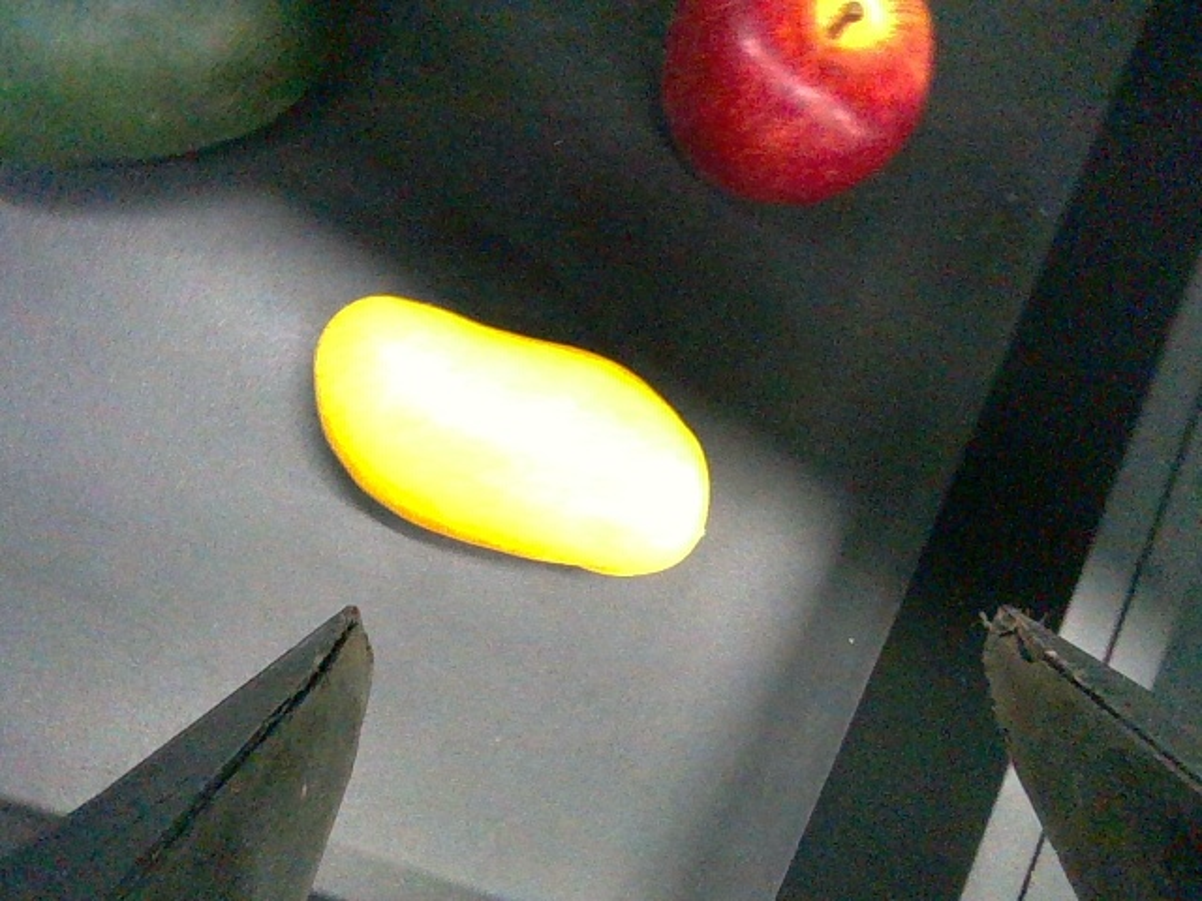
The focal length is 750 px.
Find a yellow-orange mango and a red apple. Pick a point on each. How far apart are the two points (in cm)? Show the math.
Yellow-orange mango: at (509, 438), depth ≈ 19.4 cm
Red apple: at (799, 85), depth ≈ 20.8 cm
Difference across the image ≈ 12.7 cm
Depth difference = 20.8 - 19.4 = 1.4 cm
Straight-line distance = √(difference across the image² + depth difference²) = √(12.7² + 1.4²) = 12.8 cm
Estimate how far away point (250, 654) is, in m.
0.219
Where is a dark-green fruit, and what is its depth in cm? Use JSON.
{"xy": [132, 64], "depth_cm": 17.2}
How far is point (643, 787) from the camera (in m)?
0.254
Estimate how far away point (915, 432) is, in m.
0.294
